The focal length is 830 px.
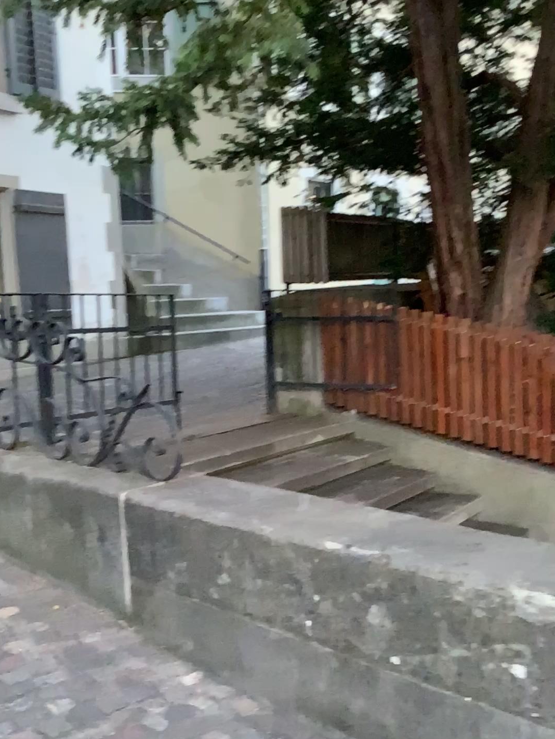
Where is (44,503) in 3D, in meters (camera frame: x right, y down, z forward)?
(-1.04, 0.60, 3.70)

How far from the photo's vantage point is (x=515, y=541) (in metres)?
2.40

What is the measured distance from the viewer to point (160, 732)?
2571 millimetres

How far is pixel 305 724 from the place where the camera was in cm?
262

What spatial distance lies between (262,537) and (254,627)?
333 millimetres

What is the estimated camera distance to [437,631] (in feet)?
7.40

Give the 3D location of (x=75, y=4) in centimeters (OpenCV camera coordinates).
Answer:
(-68, -123, 289)

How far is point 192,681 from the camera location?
288 centimetres

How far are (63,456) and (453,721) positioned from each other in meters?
2.27

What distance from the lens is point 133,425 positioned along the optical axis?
357cm

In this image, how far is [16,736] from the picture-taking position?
253 centimetres

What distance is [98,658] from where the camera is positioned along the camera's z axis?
3.03m

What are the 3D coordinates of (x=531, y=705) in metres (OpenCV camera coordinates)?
(0.65, 0.86, 2.06)

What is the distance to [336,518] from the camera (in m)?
2.74

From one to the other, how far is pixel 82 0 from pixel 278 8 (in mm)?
1281

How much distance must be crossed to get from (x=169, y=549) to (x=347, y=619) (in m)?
0.88
